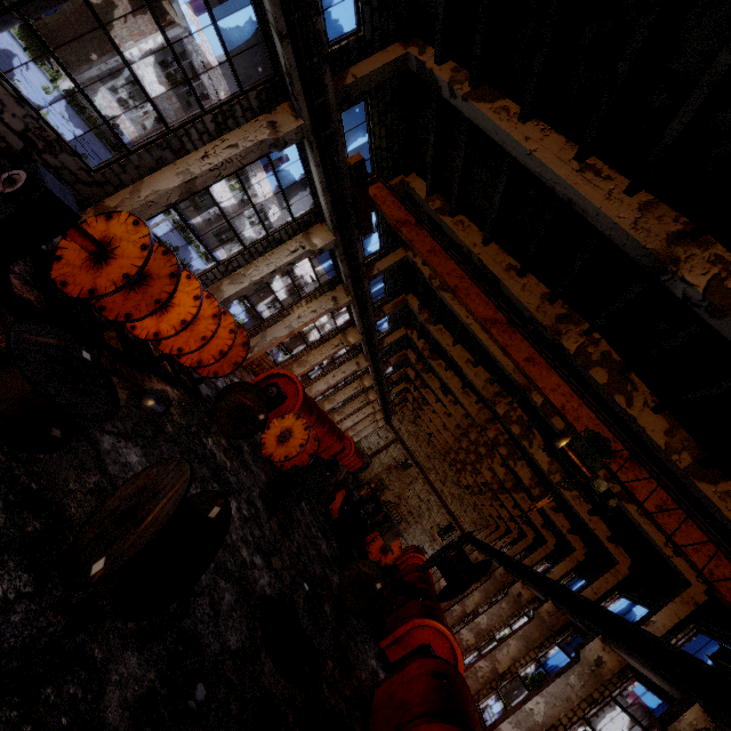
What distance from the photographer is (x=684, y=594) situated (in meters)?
12.5

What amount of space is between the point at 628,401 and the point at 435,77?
1046cm

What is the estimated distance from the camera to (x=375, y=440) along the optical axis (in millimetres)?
46906

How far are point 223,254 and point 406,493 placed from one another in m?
34.0

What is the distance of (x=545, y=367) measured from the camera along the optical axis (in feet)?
33.2

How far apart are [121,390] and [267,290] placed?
5451 centimetres

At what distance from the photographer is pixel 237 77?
8773 mm

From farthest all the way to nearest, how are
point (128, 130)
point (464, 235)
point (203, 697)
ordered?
1. point (128, 130)
2. point (464, 235)
3. point (203, 697)

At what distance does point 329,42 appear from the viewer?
30.8 ft

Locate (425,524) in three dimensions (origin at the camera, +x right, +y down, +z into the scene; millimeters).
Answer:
(7044, 18718, 42938)

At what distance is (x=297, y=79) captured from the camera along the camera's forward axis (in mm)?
8594

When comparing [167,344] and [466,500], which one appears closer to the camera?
[167,344]

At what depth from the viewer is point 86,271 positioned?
6684mm

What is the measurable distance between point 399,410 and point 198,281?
40882 mm

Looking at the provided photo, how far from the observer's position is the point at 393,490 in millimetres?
44594

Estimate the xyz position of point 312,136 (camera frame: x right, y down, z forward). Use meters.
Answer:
(-1.45, -6.23, 9.95)

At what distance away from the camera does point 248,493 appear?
9.86 meters

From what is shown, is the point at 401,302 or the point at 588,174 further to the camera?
the point at 401,302

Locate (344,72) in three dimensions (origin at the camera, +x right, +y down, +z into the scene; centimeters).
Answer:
(-58, -801, 999)

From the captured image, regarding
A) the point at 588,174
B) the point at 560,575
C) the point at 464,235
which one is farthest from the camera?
the point at 560,575

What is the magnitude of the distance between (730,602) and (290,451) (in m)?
11.8

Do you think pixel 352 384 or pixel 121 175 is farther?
pixel 352 384

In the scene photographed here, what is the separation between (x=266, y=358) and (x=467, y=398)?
13.5 meters
